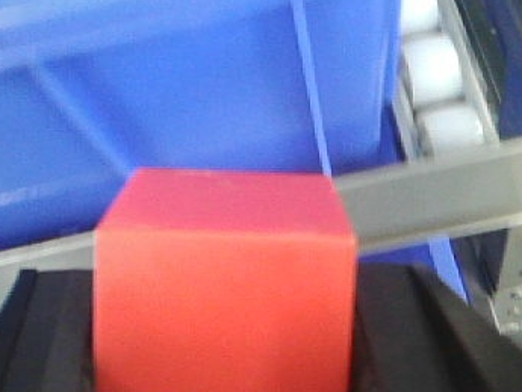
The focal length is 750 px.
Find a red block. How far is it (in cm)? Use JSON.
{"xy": [226, 288], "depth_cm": 9.6}
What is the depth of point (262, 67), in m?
0.232
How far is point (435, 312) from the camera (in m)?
0.095
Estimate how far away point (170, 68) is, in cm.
22.3
